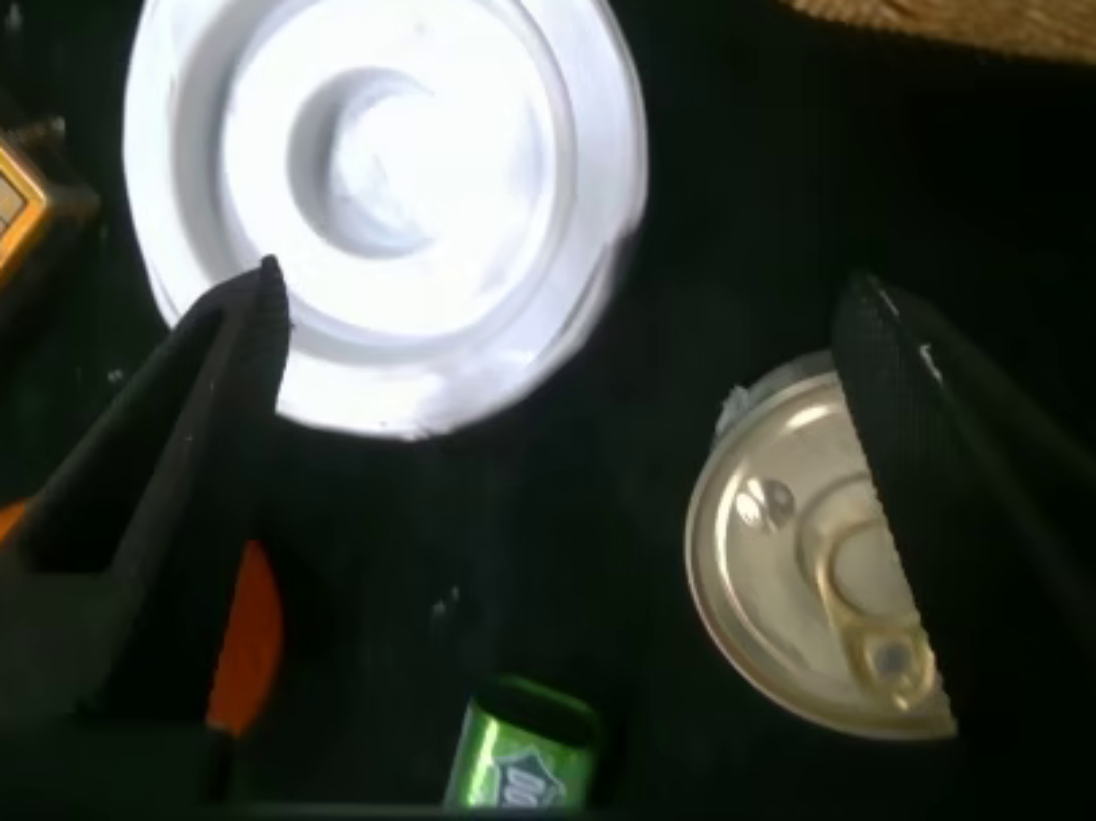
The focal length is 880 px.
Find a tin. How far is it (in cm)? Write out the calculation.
Location: (838, 563)
Opposite edges: (733, 393), (850, 732)
Size in pixels = √((850 − 733)² + (732 − 393)²) = 359 px
True size ≈ 6.6 cm
Distance from the camera = focal length × true size ÷ size in pixels = 880 × 6.6 ÷ 359 = 16.2 cm
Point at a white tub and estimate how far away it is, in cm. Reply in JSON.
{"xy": [381, 149], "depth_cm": 17.4}
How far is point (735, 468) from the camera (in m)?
0.154
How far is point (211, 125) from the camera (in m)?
0.173
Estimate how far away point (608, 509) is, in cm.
19.4
